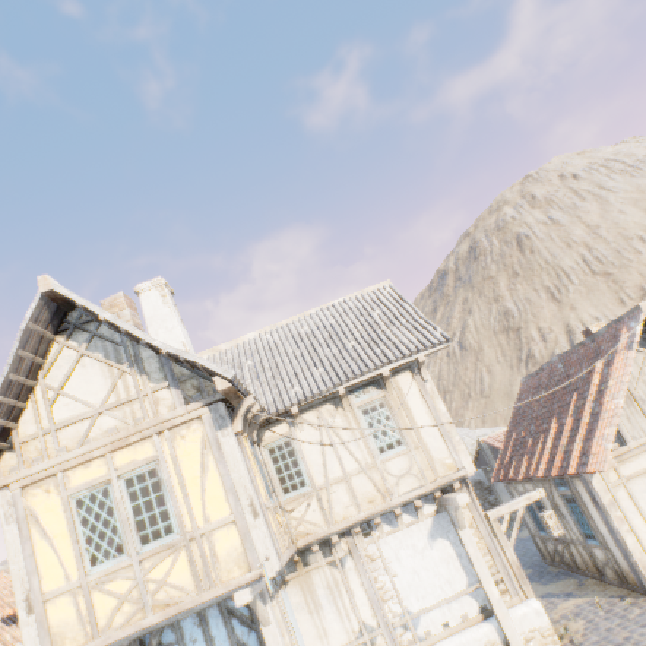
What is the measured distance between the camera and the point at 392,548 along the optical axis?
1073 cm

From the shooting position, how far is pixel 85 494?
25.8ft

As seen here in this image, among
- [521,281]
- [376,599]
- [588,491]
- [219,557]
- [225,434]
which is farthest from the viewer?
[521,281]

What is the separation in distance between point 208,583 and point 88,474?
2.81 m

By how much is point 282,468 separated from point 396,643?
460 cm

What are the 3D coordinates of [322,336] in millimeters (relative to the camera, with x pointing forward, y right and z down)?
(13216, -27, 446)

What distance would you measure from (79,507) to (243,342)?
699 cm

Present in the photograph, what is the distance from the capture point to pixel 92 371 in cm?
860

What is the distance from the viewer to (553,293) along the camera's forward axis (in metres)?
64.2

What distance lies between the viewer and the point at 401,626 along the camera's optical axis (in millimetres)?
10147

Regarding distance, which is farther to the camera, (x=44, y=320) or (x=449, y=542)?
(x=449, y=542)

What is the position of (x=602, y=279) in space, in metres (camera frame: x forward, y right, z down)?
(60.24, 35.82, -5.27)

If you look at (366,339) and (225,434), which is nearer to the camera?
(225,434)

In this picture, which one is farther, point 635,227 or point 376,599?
point 635,227

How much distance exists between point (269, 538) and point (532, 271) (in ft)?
238

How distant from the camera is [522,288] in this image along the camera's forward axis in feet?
231

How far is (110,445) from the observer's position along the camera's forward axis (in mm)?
8089

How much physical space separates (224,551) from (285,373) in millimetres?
5386

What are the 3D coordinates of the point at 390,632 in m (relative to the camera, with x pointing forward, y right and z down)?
(10.08, 1.52, 6.96)

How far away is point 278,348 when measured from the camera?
1324 cm

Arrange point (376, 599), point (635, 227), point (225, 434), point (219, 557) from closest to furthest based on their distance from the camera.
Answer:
1. point (219, 557)
2. point (225, 434)
3. point (376, 599)
4. point (635, 227)

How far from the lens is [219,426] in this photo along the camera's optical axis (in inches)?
324

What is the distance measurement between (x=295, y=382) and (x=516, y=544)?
14.2 m
